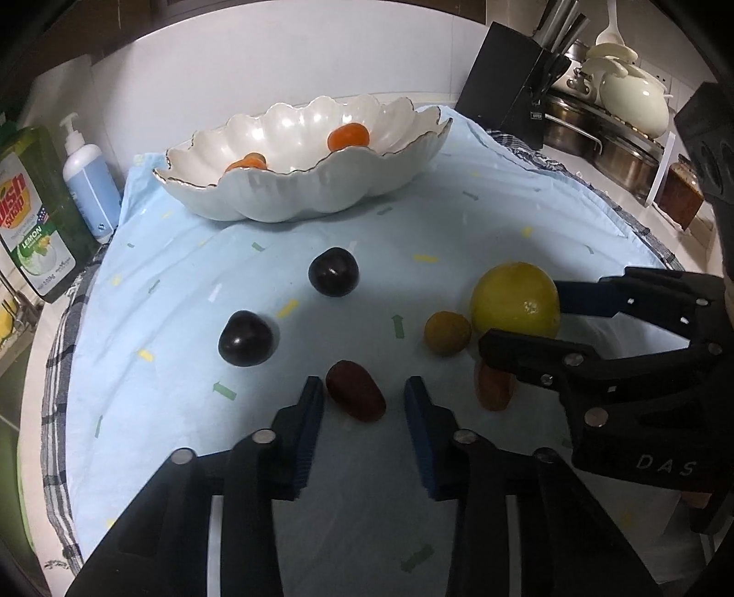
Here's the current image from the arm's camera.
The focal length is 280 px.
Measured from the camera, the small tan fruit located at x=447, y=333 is 13 centimetres away.
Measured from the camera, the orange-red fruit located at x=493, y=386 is 12 centimetres away.
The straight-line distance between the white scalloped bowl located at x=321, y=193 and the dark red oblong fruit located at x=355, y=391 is 12 centimetres.
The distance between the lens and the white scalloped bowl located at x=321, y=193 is 17 centimetres.
